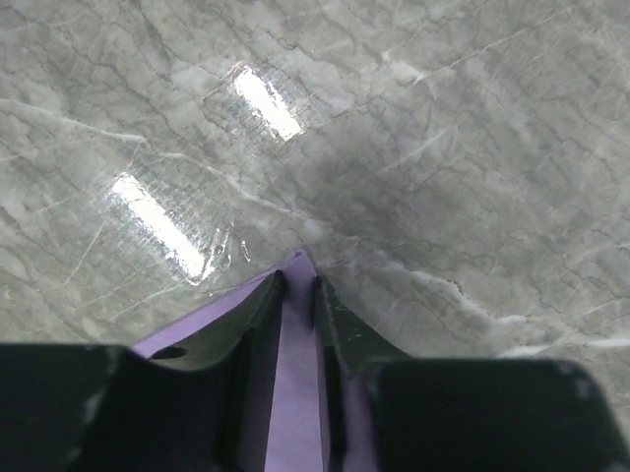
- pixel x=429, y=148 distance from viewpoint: 5.7 in
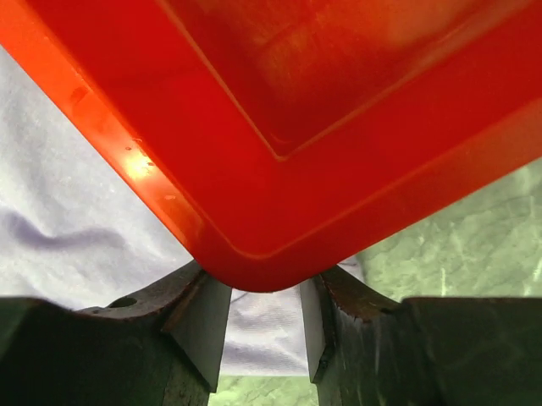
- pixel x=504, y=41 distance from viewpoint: 4.6 in
